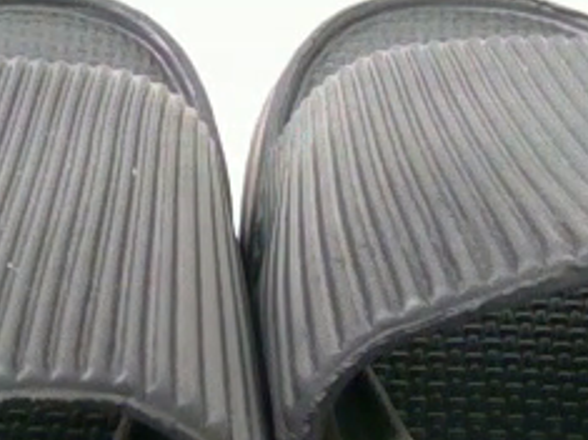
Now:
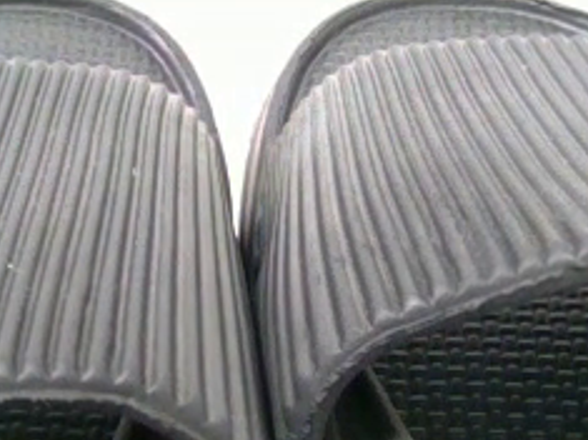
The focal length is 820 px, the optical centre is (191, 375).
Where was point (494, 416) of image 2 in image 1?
moved
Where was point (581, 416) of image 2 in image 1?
moved
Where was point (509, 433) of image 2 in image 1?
moved
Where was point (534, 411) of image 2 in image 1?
moved
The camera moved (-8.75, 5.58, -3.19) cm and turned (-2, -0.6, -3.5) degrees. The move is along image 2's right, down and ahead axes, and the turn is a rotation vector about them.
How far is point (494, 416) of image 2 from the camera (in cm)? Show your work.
Match in image 1: it moved, so can't triangulate
Estimated depth ≈ 12.0 cm
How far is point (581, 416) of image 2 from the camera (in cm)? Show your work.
Match in image 1: it moved, so can't triangulate
Estimated depth ≈ 12.6 cm
